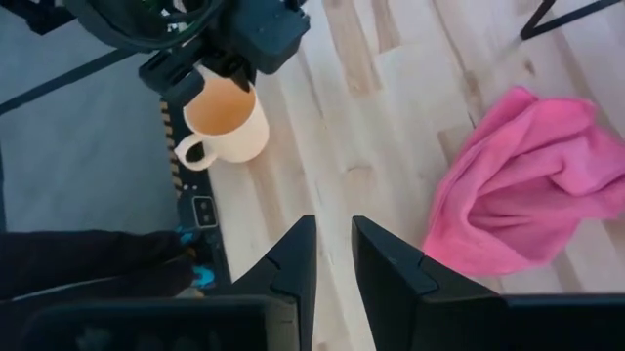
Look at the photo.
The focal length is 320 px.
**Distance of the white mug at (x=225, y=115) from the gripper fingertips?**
35.2cm.

